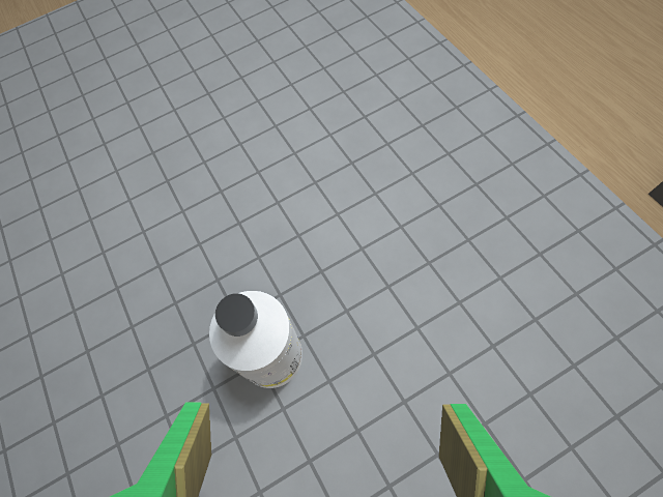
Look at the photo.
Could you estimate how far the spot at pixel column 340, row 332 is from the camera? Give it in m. 0.477 m.
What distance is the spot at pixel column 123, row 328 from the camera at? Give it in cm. 48.7 cm.
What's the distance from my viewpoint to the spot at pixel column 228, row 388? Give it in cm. 45.6 cm.
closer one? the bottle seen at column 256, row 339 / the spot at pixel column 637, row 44 The bottle seen at column 256, row 339.
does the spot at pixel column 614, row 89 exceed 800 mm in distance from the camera Yes.
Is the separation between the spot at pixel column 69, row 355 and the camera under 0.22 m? No.
